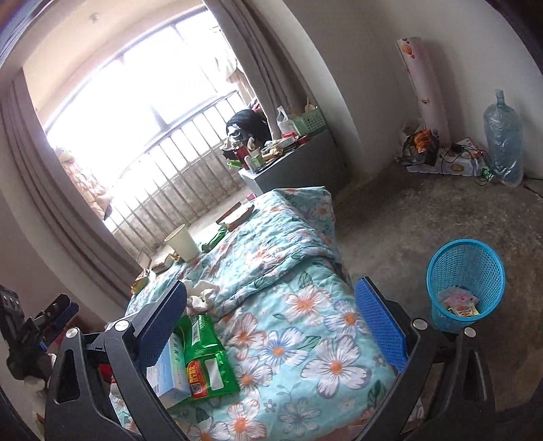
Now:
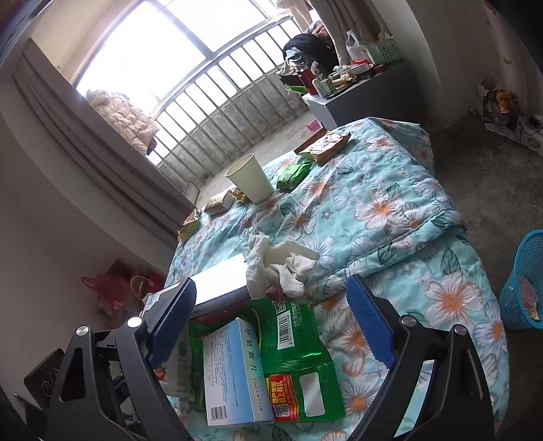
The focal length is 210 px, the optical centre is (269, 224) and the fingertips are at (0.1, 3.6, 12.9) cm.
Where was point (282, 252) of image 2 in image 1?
[198, 289]
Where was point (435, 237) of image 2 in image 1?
[292, 266]
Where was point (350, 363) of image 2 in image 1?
[239, 353]
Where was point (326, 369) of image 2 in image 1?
[221, 355]
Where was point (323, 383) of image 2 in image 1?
[220, 364]
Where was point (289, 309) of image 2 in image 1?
[198, 319]
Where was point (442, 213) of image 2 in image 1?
[300, 250]
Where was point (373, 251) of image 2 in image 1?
[252, 281]
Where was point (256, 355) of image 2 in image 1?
[181, 353]
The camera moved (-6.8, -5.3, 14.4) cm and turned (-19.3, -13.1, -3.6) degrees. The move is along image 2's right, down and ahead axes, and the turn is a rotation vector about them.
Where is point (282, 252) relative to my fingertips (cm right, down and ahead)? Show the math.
Same point in image 1: (198, 289)
Lens distortion: too large to triangulate
Depth: about 28.0 cm
Right of the camera: about 1.7 cm
Down from the camera: about 3.9 cm
From the fingertips = (right, down, depth) - fingertips = (1.7, 3.9, 28.0) - (0.1, 3.6, 12.9) = (1.6, 0.3, 15.1) cm
Between the fingers? no
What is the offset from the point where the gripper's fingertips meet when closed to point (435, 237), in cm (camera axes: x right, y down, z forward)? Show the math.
Same point in image 1: (292, 266)
Lens distortion: too large to triangulate
Depth: about 17.3 cm
Right of the camera: about 17.9 cm
Down from the camera: about 1.5 cm
From the fingertips = (right, down, depth) - fingertips = (17.9, 1.5, 17.3) - (0.1, 3.6, 12.9) = (17.8, -2.1, 4.4) cm
Between the fingers? no
